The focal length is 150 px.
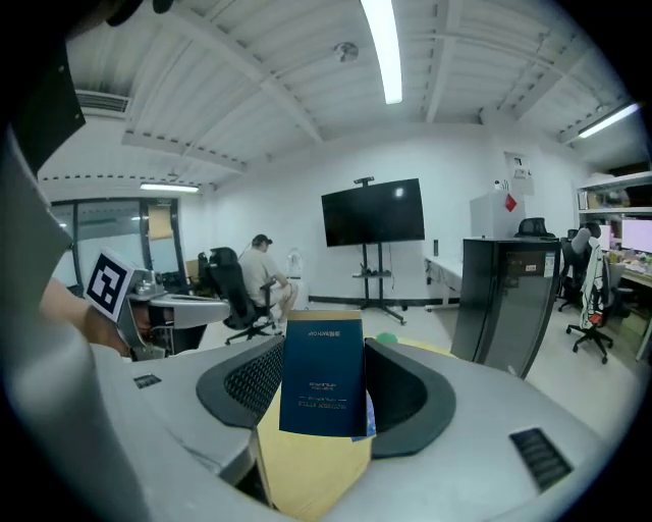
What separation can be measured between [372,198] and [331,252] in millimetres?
1498

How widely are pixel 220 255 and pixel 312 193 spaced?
2.590m

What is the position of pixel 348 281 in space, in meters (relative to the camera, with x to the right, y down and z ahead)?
(0.709, 0.360, 3.402)

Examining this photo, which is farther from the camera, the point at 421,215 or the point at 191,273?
the point at 191,273

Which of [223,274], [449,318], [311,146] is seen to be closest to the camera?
[223,274]

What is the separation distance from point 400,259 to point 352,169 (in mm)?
2183

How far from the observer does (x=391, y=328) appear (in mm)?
2330

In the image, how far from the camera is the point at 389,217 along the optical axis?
2.294m

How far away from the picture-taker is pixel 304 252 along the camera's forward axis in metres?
3.753

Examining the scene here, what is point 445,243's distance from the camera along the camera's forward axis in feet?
8.118

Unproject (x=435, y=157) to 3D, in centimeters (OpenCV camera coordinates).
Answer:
(237.8, -218.5, 227.0)

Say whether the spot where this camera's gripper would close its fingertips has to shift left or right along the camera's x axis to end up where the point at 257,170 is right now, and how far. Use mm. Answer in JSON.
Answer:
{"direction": "left", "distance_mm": 1803}

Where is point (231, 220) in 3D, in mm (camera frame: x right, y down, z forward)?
(-2874, -1524, 4678)

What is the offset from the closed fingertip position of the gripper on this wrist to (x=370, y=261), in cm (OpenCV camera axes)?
(108.9, -14.3, 293.7)

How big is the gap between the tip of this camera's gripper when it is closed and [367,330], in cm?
264.4

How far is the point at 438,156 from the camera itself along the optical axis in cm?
223.9

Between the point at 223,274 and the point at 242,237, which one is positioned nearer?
the point at 223,274

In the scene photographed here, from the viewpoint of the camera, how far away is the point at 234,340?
92.58 inches

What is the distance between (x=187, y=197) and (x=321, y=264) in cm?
561.2

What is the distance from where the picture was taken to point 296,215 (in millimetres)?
3700

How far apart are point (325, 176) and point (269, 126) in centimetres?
172.2

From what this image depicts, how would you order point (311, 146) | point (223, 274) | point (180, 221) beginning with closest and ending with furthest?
point (223, 274), point (311, 146), point (180, 221)

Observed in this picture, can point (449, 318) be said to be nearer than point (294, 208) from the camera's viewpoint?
Yes

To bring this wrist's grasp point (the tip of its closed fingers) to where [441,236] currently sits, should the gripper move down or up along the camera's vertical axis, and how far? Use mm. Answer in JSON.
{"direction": "up", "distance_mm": 636}

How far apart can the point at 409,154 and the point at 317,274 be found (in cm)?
336.3

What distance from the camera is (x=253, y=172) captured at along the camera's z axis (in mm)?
4101

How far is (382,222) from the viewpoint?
2368 millimetres
